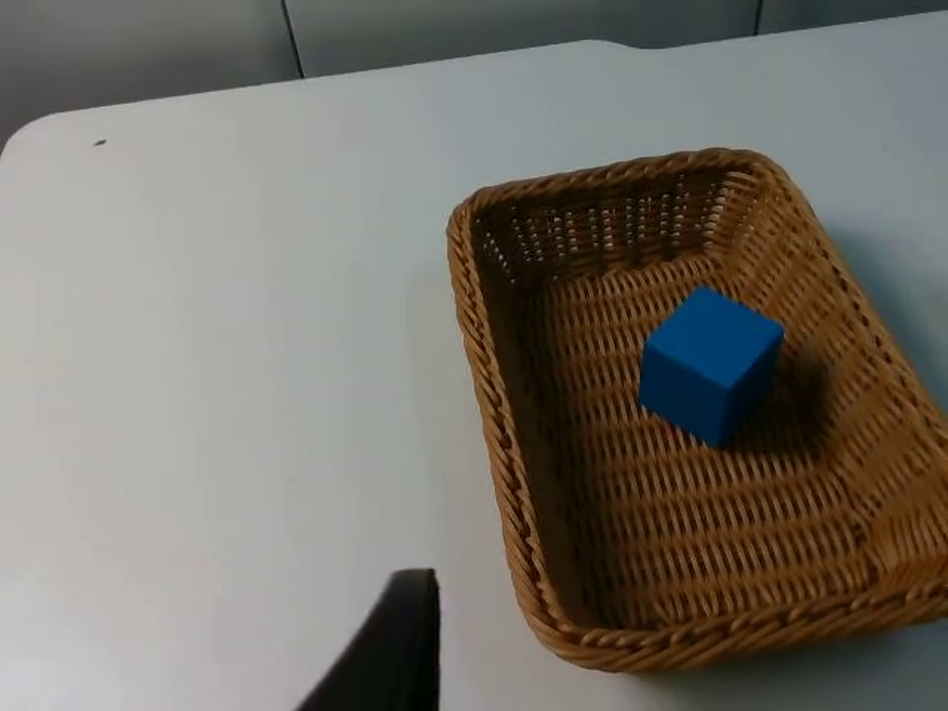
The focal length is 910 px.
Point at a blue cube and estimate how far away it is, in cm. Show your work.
Location: (713, 365)
Endpoints: (672, 424), (742, 304)
Span in the image = sqrt((742 - 672)^2 + (424 - 304)^2) = 139 px
Physical span ≈ 7.1 cm
Distance from the camera = focal length * physical span / span in the image = 910 * 7.1 / 139 = 46.5 cm
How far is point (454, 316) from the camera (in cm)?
56.3
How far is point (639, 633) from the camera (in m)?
0.353
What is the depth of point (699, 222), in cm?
55.4
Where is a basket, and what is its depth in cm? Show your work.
Location: (482, 356)
Endpoints: (488, 447), (908, 364)
Span in the image = sqrt((908 - 488)^2 + (447 - 364)^2) = 428 px
Physical span ≈ 19.7 cm
Distance from the camera = focal length * physical span / span in the image = 910 * 19.7 / 428 = 41.9 cm
